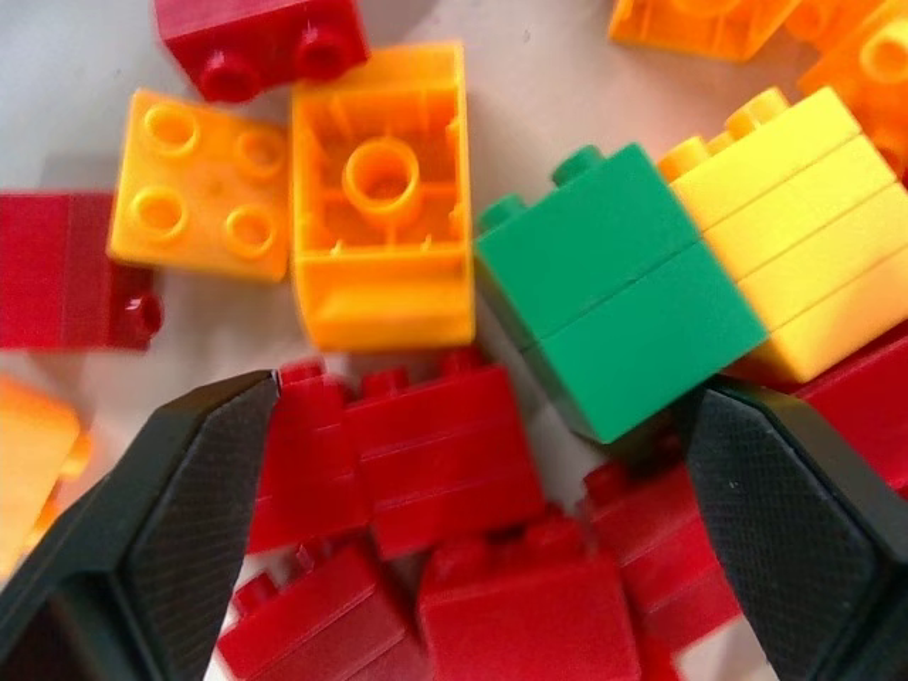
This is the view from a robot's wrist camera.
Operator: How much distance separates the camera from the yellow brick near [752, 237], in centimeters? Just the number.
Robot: 8.8
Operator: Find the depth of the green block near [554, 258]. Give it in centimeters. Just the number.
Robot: 8.7
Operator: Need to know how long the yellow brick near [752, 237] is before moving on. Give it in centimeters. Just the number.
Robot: 2.9
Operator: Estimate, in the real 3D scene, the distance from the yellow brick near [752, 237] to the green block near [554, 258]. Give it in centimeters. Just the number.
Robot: 3.2
